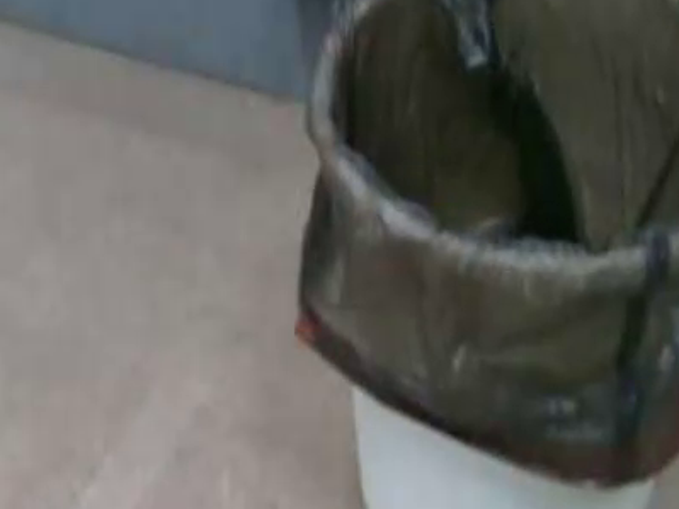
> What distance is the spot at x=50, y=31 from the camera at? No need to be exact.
1107 mm
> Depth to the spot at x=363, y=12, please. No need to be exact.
542 mm
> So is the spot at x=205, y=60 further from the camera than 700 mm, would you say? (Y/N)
Y
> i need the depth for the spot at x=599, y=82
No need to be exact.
593 mm
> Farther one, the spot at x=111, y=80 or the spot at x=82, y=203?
the spot at x=111, y=80
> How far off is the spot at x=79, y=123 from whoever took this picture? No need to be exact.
975 mm
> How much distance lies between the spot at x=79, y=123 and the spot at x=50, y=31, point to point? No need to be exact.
190 mm
